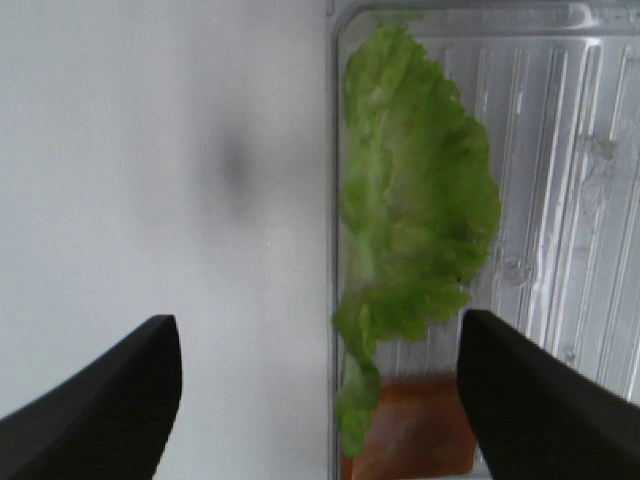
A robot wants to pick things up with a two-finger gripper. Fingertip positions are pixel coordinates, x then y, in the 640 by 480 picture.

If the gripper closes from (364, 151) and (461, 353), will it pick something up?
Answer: No

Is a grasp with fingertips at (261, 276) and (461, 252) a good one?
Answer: Yes

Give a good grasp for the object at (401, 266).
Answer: [[295, 256], [537, 261]]

